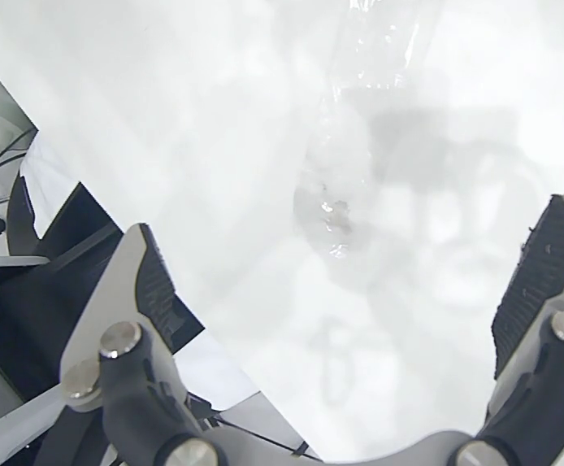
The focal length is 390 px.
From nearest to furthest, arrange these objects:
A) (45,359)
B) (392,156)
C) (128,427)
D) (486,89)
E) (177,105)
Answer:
(128,427) < (486,89) < (392,156) < (177,105) < (45,359)

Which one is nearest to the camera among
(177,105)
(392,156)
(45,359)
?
(392,156)

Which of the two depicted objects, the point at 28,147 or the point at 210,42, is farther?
the point at 28,147

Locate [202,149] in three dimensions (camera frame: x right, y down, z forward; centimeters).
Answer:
(-5.0, -5.2, 25.2)

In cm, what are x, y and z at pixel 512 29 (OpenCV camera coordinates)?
(10.0, -9.0, 14.8)

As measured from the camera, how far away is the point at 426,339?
225 mm

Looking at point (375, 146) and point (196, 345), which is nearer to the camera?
point (375, 146)

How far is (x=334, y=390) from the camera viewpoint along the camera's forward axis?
27.3cm

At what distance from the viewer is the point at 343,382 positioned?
266mm

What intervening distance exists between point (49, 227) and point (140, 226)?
0.680 meters

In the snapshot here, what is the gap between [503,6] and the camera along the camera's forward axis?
0.147 metres

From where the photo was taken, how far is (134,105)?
10.42 inches

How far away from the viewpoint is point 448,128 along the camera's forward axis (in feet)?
0.582

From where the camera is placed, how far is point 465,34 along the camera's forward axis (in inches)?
6.25

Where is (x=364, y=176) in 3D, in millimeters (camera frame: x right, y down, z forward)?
(44, -31, 207)

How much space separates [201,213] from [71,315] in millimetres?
467

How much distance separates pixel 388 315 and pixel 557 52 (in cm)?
16.6

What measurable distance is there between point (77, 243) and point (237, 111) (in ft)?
1.945

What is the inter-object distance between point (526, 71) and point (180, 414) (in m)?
0.181

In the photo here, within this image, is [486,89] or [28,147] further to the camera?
[28,147]

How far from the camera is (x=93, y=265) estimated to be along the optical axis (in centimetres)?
66.5

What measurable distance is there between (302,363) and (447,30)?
0.743ft

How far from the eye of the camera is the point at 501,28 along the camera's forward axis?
15.0 cm
